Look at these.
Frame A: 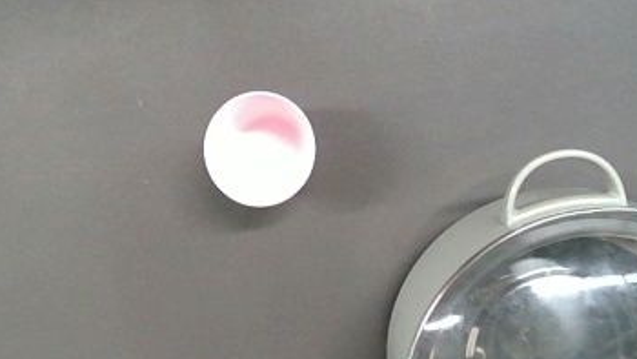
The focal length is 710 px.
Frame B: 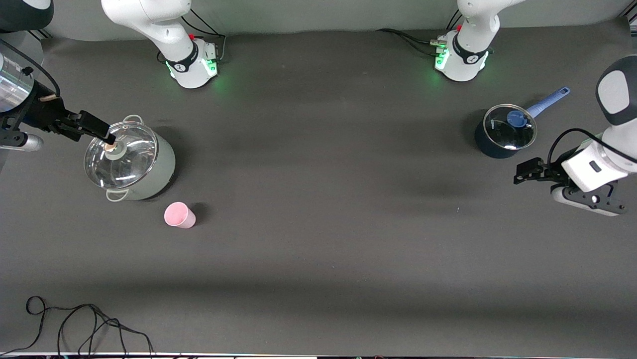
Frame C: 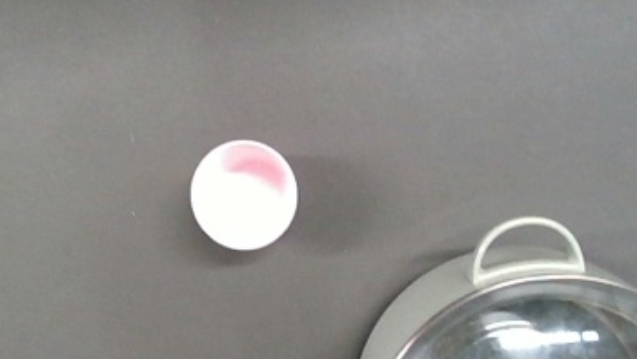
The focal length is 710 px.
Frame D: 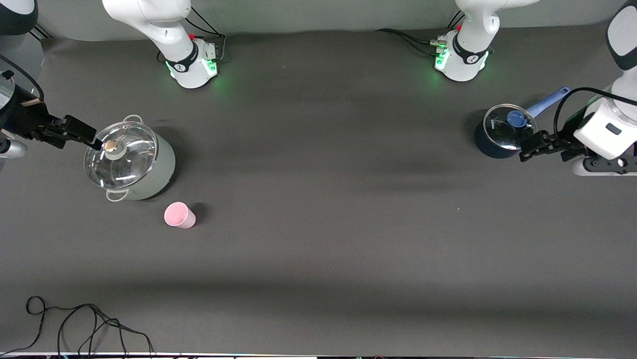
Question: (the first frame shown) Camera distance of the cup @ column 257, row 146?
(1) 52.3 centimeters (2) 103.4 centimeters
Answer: 1

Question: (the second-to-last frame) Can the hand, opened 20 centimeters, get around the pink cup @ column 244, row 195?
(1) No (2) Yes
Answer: 2

